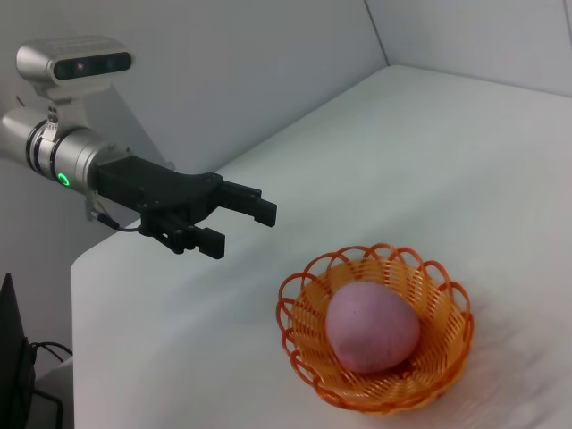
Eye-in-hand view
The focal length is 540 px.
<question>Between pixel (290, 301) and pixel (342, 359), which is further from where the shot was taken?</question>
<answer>pixel (290, 301)</answer>
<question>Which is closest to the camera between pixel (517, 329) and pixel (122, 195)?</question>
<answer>pixel (517, 329)</answer>
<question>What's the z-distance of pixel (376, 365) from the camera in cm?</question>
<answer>37.4 centimetres</answer>
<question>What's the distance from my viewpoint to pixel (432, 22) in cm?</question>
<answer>72.0 centimetres</answer>
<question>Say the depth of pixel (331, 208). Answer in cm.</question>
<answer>60.7 centimetres</answer>
